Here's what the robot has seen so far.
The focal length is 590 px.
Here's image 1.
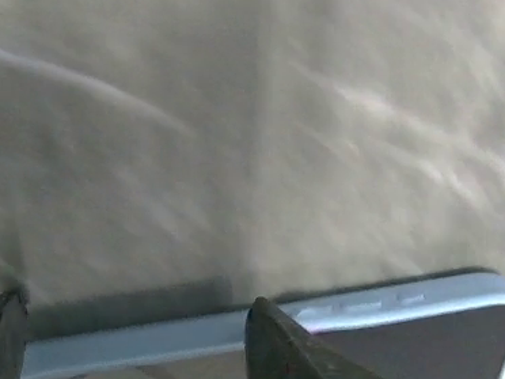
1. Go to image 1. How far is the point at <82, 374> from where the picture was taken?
Roughly 5.7 inches from the viewpoint.
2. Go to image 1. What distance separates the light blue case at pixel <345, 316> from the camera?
Roughly 6.5 inches from the viewpoint.
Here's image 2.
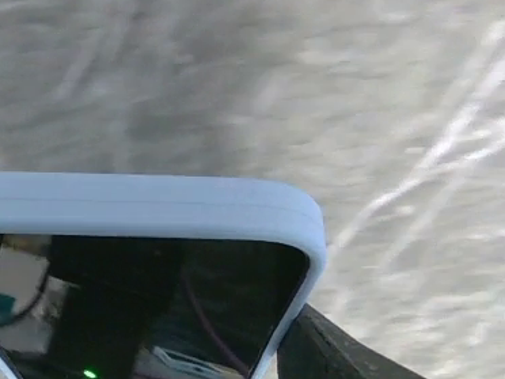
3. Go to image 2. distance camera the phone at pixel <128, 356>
Approximately 5.5 inches.
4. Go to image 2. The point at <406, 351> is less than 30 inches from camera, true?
yes
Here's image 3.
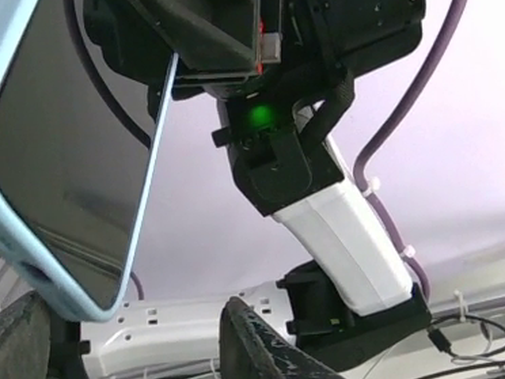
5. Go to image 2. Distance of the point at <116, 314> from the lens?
Estimated at 4.8 inches.
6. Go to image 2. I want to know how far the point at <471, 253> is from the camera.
Roughly 11.3 inches.
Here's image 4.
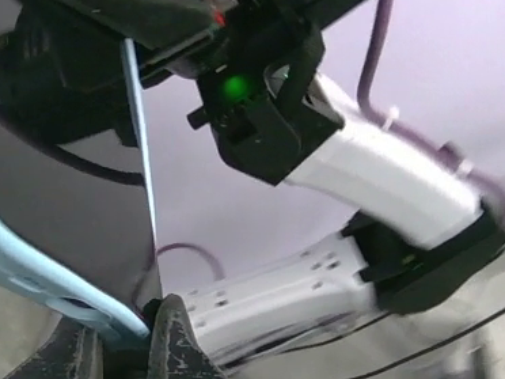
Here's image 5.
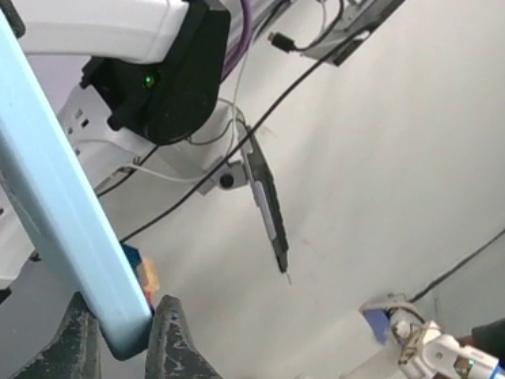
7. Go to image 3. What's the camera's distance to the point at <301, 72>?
Depth: 13.0 inches.
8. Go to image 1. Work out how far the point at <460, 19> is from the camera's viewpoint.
Maybe 5.3 inches.
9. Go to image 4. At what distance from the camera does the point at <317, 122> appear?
I'd say 13.4 inches.
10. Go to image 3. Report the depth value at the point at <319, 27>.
It's 11.8 inches away.
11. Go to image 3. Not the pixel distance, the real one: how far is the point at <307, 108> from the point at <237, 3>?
It's about 5.9 inches.
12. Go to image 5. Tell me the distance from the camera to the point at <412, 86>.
Its depth is about 59.1 inches.
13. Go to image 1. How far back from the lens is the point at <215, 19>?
Looks like 4.7 inches.
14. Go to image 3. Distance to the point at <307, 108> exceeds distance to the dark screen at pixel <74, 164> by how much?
Approximately 9.0 inches.
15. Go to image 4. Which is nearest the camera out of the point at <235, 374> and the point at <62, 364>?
Should be the point at <62, 364>.
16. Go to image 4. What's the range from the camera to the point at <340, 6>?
About 11.8 inches.
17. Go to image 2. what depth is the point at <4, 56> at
Somewhere near 6.2 inches.
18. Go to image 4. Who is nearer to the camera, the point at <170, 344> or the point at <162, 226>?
Looks like the point at <170, 344>.
